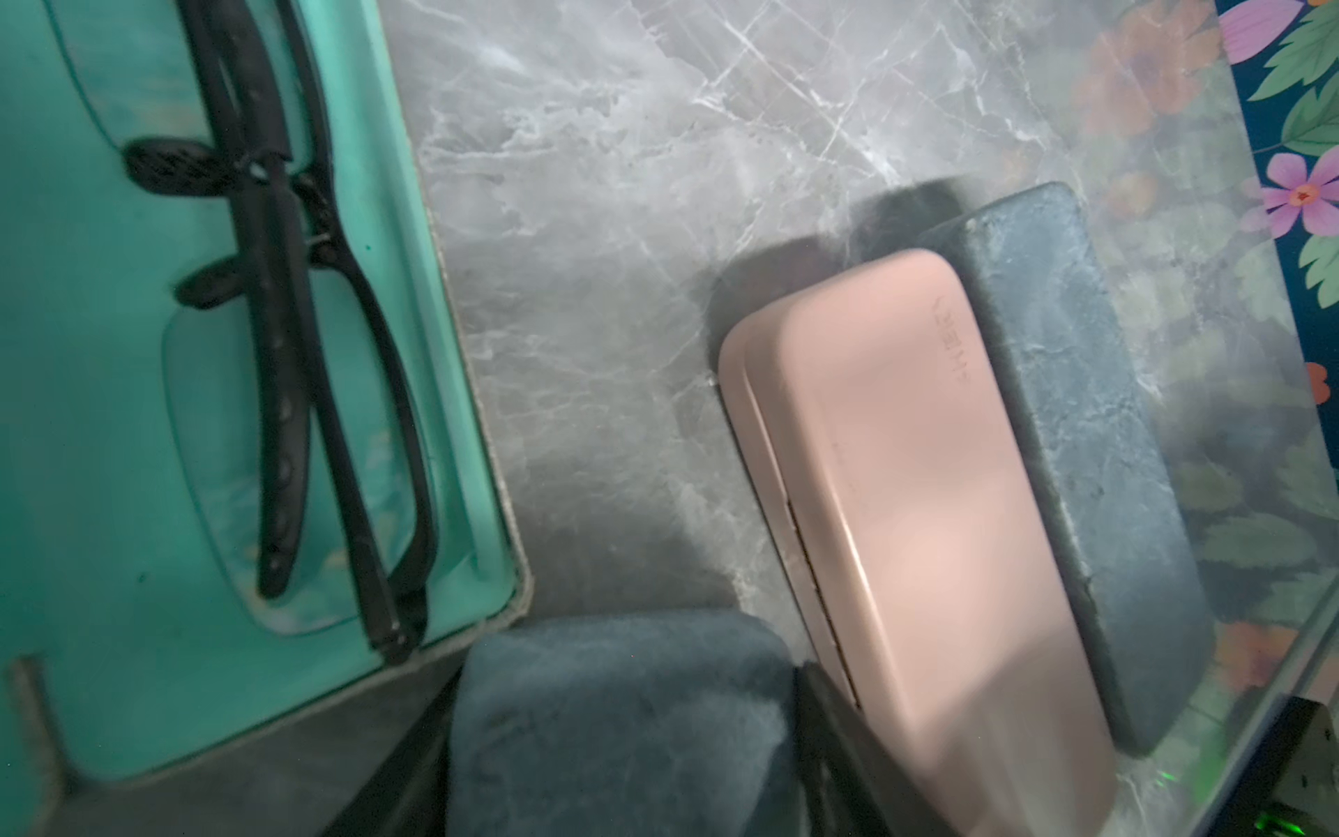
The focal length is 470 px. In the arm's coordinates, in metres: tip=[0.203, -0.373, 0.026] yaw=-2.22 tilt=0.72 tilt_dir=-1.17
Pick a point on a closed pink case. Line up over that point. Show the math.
Closed pink case: at (912, 522)
Where the gripper would land: (620, 657)
Gap right in the picture ≈ 0.063 m
Gap up in the picture ≈ 0.030 m
Picture right, in the arm's axes = (cos(yaw), sin(yaw)) = (cos(-2.22), sin(-2.22)) = (-0.605, -0.797)
Picture up, in the arm's axes = (-sin(yaw), cos(yaw)) = (0.797, -0.605)
Move = gap right × picture right + gap up × picture up = 0.063 × (-0.605, -0.797) + 0.030 × (0.797, -0.605) = (-0.014, -0.068) m
New position = tip + move = (0.203, -0.373) + (-0.014, -0.068) = (0.189, -0.441) m
Distance to move = √((-0.014)² + (-0.068)²) = 0.069 m
Lined up before moving (within 0.02 m)? 0.069 ≥ 0.02, so no
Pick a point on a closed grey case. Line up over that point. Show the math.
Closed grey case: at (1072, 405)
Where the gripper would land: (620, 657)
Gap right in the picture ≈ 0.129 m
Gap up in the picture ≈ 0.060 m
Picture right, in the arm's axes = (cos(yaw), sin(yaw)) = (cos(-2.22), sin(-2.22)) = (-0.605, -0.797)
Picture up, in the arm's axes = (-sin(yaw), cos(yaw)) = (0.797, -0.605)
Move = gap right × picture right + gap up × picture up = 0.129 × (-0.605, -0.797) + 0.060 × (0.797, -0.605) = (-0.030, -0.139) m
New position = tip + move = (0.203, -0.373) + (-0.030, -0.139) = (0.173, -0.512) m
Distance to move = √((-0.030)² + (-0.139)²) = 0.142 m
Lined up before moving (within 0.02 m)? 0.142 ≥ 0.02, so no
